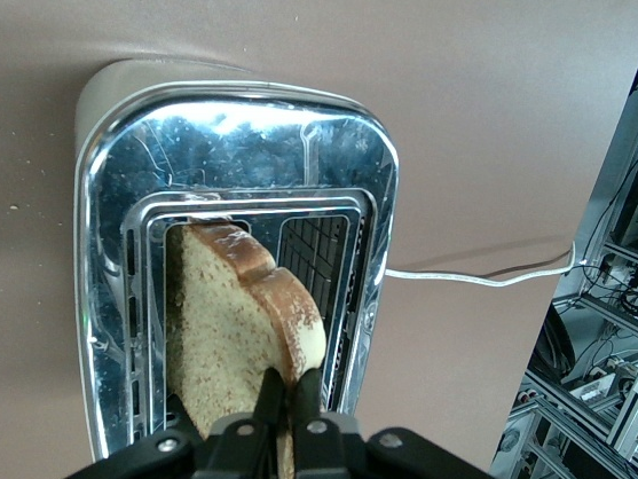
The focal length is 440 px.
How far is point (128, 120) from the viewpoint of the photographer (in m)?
0.159

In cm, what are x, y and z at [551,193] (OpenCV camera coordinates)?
(30.7, -6.1, 58.0)

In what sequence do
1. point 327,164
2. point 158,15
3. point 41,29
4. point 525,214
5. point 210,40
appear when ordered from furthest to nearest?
point 525,214
point 210,40
point 158,15
point 41,29
point 327,164

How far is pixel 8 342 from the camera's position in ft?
1.129

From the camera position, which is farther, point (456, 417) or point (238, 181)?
point (456, 417)

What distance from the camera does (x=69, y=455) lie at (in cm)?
40.8

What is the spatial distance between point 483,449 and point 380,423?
0.952 feet

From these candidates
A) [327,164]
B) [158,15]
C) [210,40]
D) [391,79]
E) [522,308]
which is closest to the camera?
[327,164]

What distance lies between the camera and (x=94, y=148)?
158 millimetres

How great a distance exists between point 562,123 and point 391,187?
1.391 ft

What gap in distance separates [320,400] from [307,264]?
11.8 cm

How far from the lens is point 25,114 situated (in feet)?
0.955

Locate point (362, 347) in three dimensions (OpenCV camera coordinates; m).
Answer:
(0.026, 0.064, 0.265)

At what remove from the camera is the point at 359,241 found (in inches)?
9.05

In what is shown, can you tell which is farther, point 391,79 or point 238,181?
point 391,79

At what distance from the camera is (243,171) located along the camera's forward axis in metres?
0.183

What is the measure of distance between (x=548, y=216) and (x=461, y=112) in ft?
0.771

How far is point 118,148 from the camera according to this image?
0.522ft

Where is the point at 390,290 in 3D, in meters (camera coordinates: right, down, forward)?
(0.082, 0.059, 0.515)

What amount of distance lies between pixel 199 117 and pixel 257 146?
0.084 ft

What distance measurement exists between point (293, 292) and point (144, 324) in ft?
0.248

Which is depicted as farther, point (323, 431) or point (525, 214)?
point (525, 214)

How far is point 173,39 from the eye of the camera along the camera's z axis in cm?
31.3
